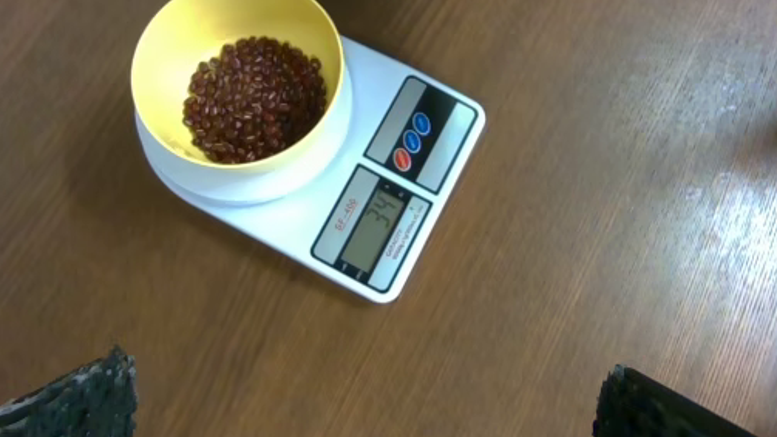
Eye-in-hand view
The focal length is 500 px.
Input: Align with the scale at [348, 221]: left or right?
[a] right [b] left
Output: [b]
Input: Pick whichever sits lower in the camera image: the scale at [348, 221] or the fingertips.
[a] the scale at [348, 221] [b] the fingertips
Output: [b]
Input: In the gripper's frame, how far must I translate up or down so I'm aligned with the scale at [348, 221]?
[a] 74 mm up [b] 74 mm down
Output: [b]
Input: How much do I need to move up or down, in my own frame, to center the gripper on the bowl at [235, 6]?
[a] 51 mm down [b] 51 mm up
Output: [b]
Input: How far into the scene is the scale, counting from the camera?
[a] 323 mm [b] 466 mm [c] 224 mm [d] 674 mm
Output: [a]
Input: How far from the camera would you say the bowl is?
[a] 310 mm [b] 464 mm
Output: [a]
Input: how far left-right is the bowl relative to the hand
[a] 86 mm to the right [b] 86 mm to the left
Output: [b]
